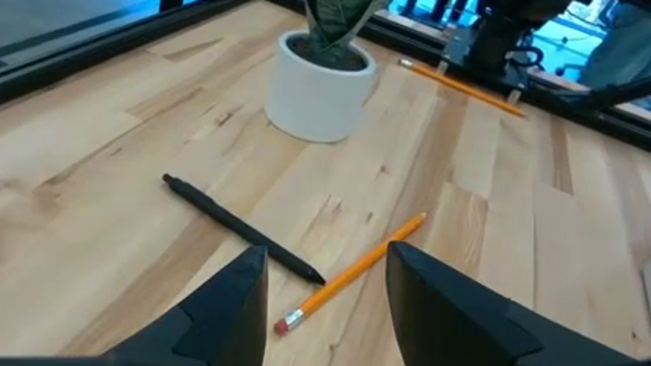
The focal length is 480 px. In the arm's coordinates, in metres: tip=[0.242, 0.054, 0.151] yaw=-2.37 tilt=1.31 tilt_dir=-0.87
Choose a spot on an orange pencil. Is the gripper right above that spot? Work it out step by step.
Orange pencil: pixel (340, 281)
Spot straight below the gripper: below the picture
Gap right in the picture ≈ 0.072 m
Gap up in the picture ≈ 0.147 m
Picture right, in the arm's axes = (cos(yaw), sin(yaw)) = (cos(-2.37), sin(-2.37)) = (-0.717, -0.697)
Picture up, in the arm's axes = (-sin(yaw), cos(yaw)) = (0.697, -0.717)
Move = gap right · picture right + gap up · picture up = 0.072 · (-0.717, -0.697) + 0.147 · (0.697, -0.717) = (0.051, -0.156) m
New position = tip + move = (0.242, 0.054) + (0.051, -0.156) = (0.293, -0.102) m
Distance to move = √(0.051² + (-0.156)²) = 0.164 m
Lined up (within 0.02 m)? 0.164 ≥ 0.02, so no
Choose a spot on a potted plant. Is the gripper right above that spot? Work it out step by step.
Potted plant: pixel (324, 72)
Spot straight below the gripper: below the picture
Gap right in the picture ≈ 0.049 m
Gap up in the picture ≈ 0.320 m
Picture right, in the arm's axes = (cos(yaw), sin(yaw)) = (cos(-2.37), sin(-2.37)) = (-0.717, -0.697)
Picture up, in the arm's axes = (-sin(yaw), cos(yaw)) = (0.697, -0.717)
Move = gap right · picture right + gap up · picture up = 0.049 · (-0.717, -0.697) + 0.320 · (0.697, -0.717) = (0.188, -0.264) m
New position = tip + move = (0.242, 0.054) + (0.188, -0.264) = (0.430, -0.210) m
Distance to move = √(0.188² + (-0.264)²) = 0.324 m
Lined up (within 0.02 m)? 0.324 ≥ 0.02, so no
